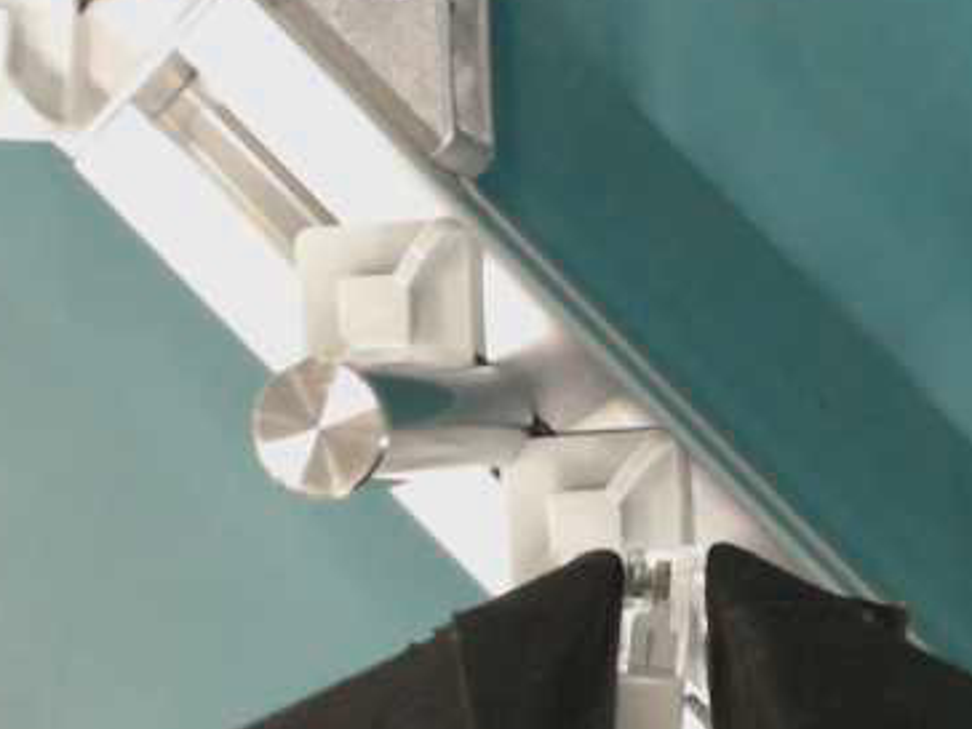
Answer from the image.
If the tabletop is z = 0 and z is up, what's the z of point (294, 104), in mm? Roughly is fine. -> 30
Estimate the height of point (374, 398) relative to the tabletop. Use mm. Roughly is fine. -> 82
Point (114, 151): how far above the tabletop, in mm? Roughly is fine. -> 31
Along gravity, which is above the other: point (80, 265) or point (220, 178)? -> point (220, 178)
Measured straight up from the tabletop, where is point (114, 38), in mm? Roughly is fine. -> 32
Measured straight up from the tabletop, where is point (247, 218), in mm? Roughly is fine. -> 30
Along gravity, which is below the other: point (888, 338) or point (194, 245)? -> point (888, 338)
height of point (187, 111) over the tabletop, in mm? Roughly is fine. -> 29
